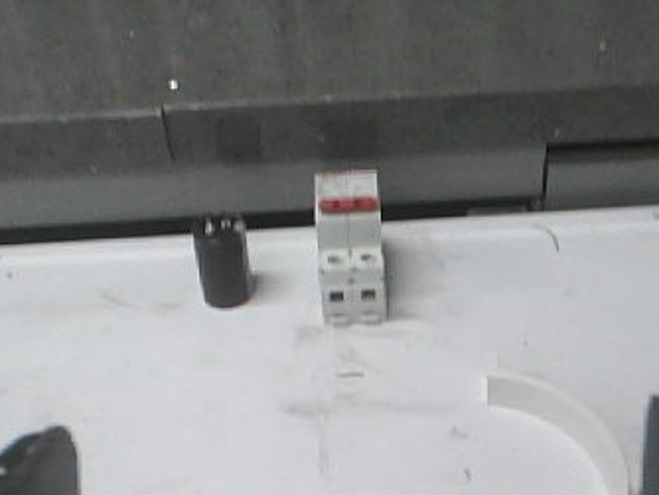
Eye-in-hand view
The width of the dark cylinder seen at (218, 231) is 2.7 centimeters.
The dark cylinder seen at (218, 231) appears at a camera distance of 53.0 centimeters.
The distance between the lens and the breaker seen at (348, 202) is 51.4 centimeters.
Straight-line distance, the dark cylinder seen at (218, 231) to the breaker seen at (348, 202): 7.5 centimeters.
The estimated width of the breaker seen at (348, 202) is 3.4 centimeters.
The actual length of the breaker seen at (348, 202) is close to 8.1 centimeters.
